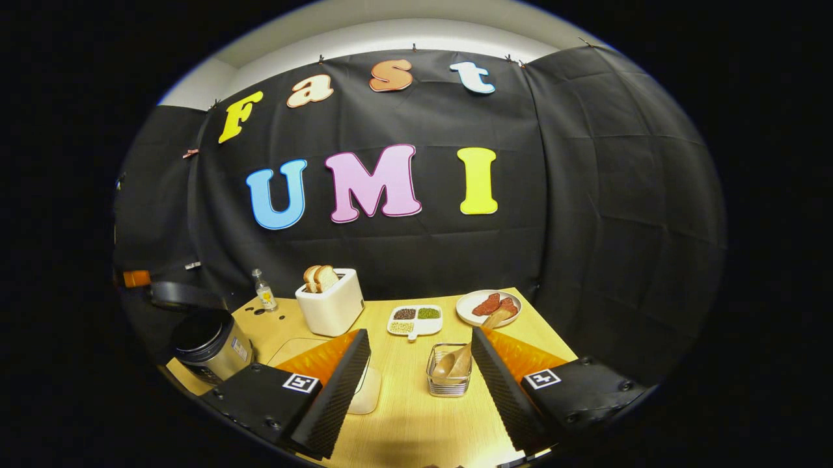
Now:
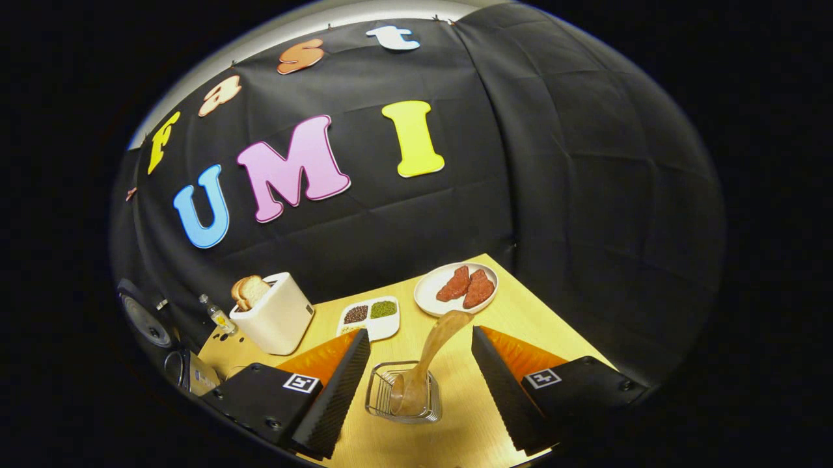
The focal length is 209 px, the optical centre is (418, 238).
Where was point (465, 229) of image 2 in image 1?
[501, 264]
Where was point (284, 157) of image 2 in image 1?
[369, 173]
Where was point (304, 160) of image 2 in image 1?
[387, 180]
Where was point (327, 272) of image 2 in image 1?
[379, 276]
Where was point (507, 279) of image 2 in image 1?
[528, 308]
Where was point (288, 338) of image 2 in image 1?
[342, 323]
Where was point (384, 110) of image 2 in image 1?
[459, 152]
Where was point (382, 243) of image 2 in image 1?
[433, 263]
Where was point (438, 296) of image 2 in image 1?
[474, 311]
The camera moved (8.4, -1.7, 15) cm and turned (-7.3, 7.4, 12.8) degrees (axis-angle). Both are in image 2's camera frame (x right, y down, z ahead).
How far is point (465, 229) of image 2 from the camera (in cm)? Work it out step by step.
Match in image 1: (501, 264)
Lens distortion: small
Without the rotation = (501, 264) rotated by (7.3, -7.4, -12.8) degrees = (472, 222)
Disparity in x = 472 − 465 = 7 px, too small to triangulate
Depth by eye ≈ 75.2 cm
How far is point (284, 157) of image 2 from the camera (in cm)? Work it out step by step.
Match in image 1: (369, 173)
Lens distortion: too large to triangulate
Depth by eye ≈ 51.1 cm
